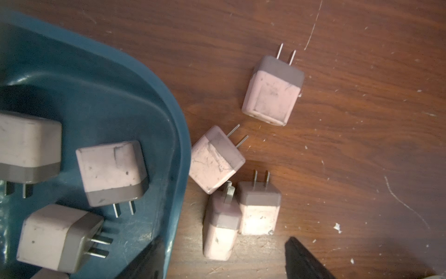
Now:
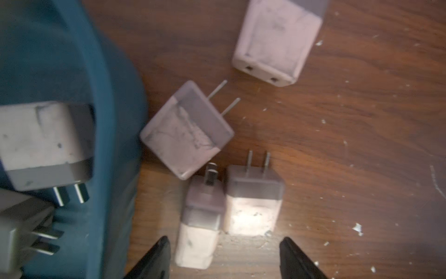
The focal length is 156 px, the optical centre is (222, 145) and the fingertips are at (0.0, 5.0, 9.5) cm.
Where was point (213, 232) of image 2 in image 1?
[234, 231]
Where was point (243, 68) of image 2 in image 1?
[249, 114]
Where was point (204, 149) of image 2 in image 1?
[225, 171]
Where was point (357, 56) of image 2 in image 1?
[325, 103]
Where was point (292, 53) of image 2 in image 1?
[283, 108]
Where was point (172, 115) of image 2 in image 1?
[204, 150]
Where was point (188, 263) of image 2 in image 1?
[214, 256]
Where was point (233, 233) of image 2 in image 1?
[245, 233]
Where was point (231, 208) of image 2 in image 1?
[244, 213]
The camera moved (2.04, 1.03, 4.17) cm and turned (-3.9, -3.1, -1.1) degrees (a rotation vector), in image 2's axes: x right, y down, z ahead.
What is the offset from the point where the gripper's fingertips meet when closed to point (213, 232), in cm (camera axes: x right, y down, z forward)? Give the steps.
In image 1: (234, 231)
Lens distortion: small
Without the rotation = (234, 231) rotated by (3.9, 3.1, 1.1) degrees = (240, 218)
Shift in x = 240 - 213 = 27 px
Pixels from centre = 240 - 222 = 18 px
Depth = (focal length * move right - pixels from centre * move ahead) / shift = (156 * 2.04 - 18 * 4.17) / 27 = (318.24 - 75.06) / 27 = 243.18 / 27 = 9.0 cm
Right of the camera: about -0.5 cm
Down from the camera: about 4.7 cm
Offset = (right, down, depth) - fingertips = (-0.5, 4.7, 9.0) - (0.0, 5.0, 9.5) = (-0.5, -0.3, -0.5) cm
Would the fingertips close on that exact spot? yes
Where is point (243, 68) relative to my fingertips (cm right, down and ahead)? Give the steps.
In image 1: (249, 114)
Lens distortion: small
Without the rotation = (249, 114) rotated by (3.9, 3.1, 1.1) degrees = (259, 103)
Shift in y = 103 - 68 = 35 px
Pixels from centre = 103 - 145 = -42 px
Depth = (focal length * move down - pixels from centre * move ahead) / shift = (156 * 1.03 - (-42) * 4.17) / 35 = (160.68 - (-175.14)) / 35 = 335.82 / 35 = 9.6 cm
Right of the camera: about 1.2 cm
Down from the camera: about -4.4 cm
Offset = (right, down, depth) - fingertips = (1.2, -4.4, 9.6) - (0.0, 5.0, 9.5) = (1.2, -9.4, 0.1) cm
Would the fingertips close on that exact spot? no
